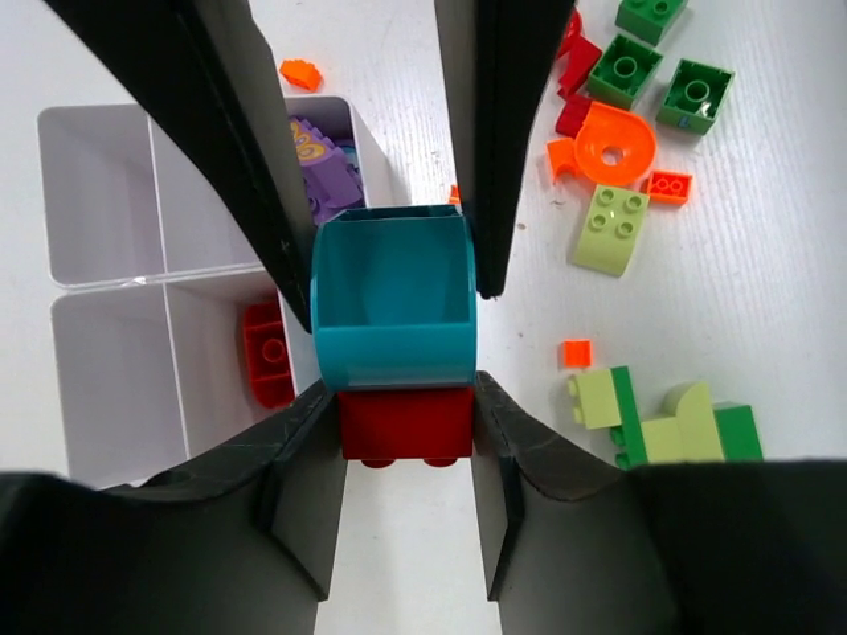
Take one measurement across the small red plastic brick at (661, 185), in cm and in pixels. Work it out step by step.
Physical size ≈ 2.7 cm
Endpoints: (645, 183), (690, 190)
Size in the image = sqrt((690 - 645)^2 + (190 - 183)^2) = 46 px
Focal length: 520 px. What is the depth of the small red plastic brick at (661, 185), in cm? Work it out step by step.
Distance = focal length * physical size / size in the image = 520 * 2.7 / 46 = 30.5 cm
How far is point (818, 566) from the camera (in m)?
0.030
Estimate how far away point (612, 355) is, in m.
0.320
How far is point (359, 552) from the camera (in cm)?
34.0
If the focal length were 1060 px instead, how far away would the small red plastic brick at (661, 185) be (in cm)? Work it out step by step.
Distance = focal length * physical size / size in the image = 1060 * 2.7 / 46 = 62.2 cm
